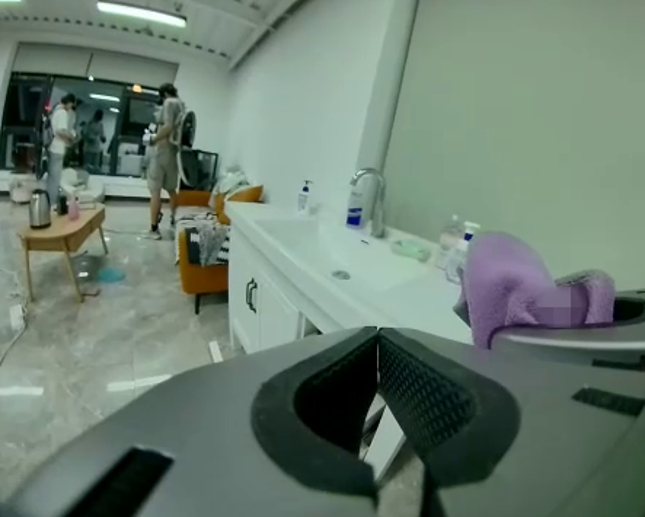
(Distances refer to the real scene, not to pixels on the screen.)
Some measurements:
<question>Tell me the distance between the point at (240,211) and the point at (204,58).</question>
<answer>436 centimetres</answer>
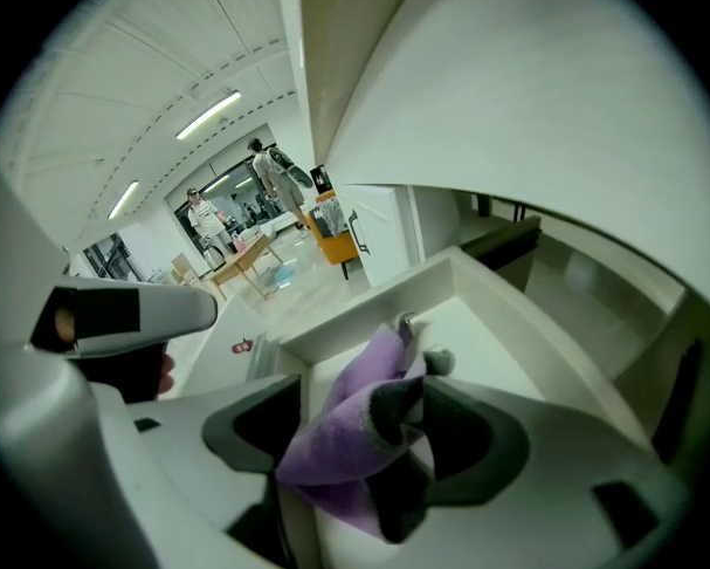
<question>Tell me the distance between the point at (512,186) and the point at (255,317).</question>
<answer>24 centimetres</answer>
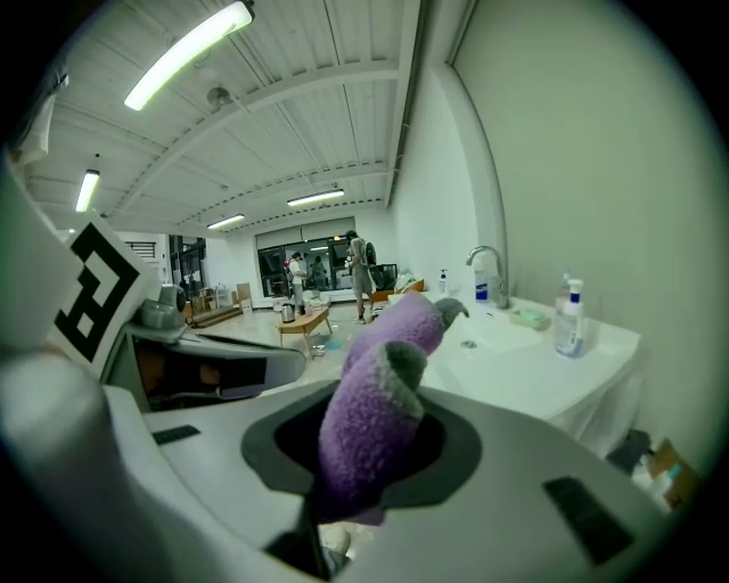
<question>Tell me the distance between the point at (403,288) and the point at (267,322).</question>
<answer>316 centimetres</answer>
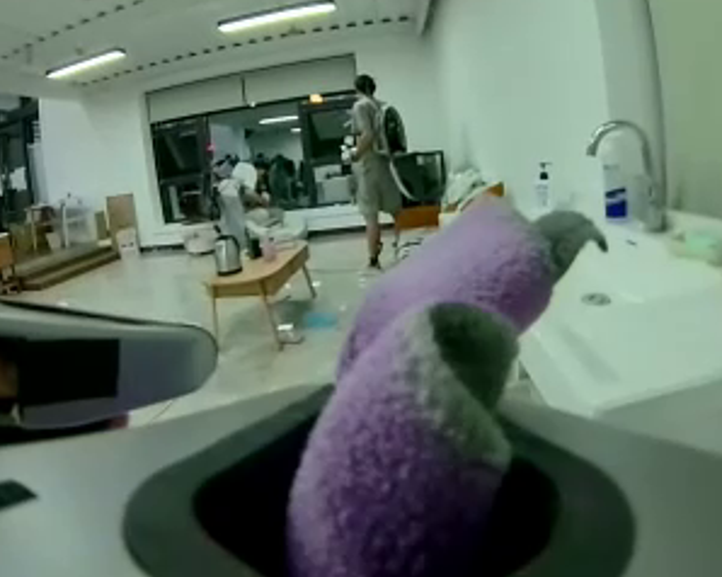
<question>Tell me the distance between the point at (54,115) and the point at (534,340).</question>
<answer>664 centimetres</answer>
